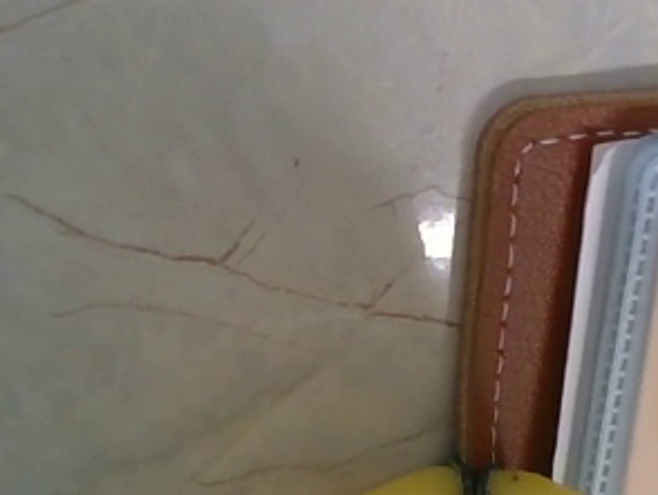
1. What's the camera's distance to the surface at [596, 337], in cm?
around 8.2 cm
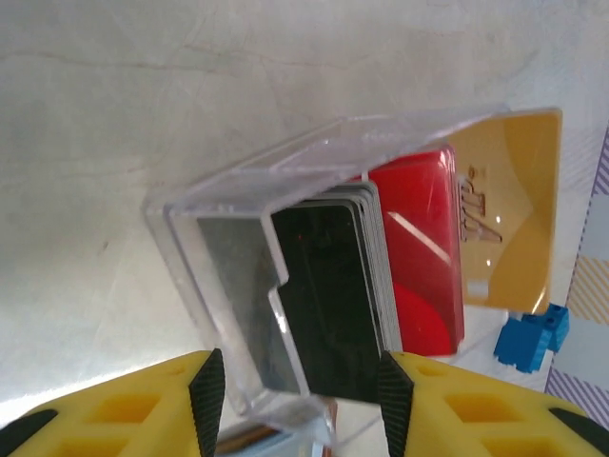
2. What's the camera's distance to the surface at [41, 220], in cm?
around 10.5 cm
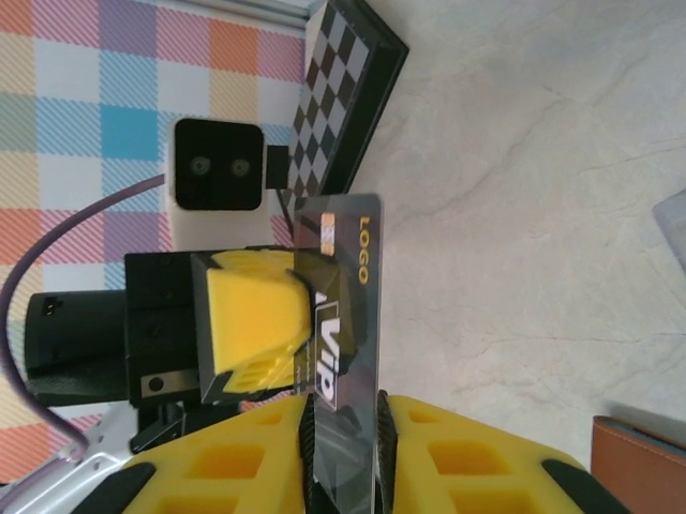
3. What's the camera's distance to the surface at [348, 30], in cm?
around 53.0 cm
